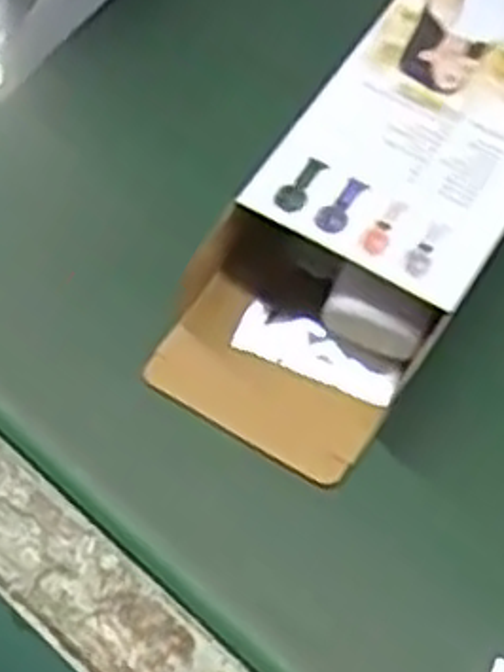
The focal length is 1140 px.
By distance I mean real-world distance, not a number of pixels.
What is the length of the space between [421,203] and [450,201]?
0.039ft

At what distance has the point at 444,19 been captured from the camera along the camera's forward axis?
1.705ft

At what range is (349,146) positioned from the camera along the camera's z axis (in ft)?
1.564

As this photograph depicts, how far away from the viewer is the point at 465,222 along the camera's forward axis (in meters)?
0.463

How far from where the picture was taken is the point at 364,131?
48.0 centimetres

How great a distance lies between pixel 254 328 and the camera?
488mm

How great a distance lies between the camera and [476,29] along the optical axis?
0.518 m

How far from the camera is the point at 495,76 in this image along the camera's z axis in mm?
505

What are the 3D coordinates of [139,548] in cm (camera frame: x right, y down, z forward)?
(-4.3, 8.1, 43.0)

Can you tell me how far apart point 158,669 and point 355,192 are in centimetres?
20.3

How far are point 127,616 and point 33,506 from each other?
5.8cm

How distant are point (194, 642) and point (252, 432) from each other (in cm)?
9.2

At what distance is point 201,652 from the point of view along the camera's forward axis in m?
0.412

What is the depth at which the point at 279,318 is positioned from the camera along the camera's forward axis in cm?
49.0

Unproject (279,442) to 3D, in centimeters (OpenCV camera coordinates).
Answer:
(1.1, 4.3, 46.5)

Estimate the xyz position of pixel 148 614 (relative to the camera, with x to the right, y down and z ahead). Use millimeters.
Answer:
(-38, 103, 418)
